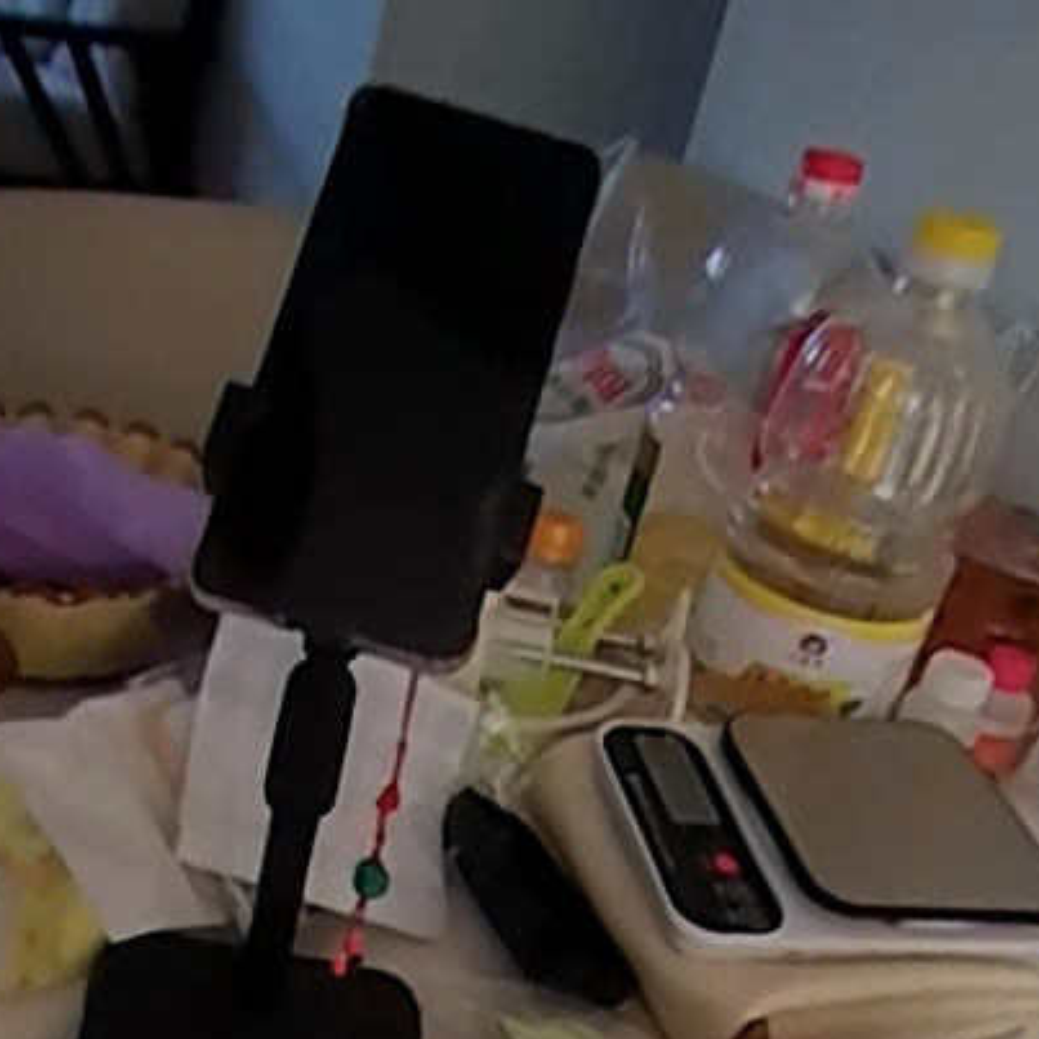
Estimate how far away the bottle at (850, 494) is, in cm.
72.5
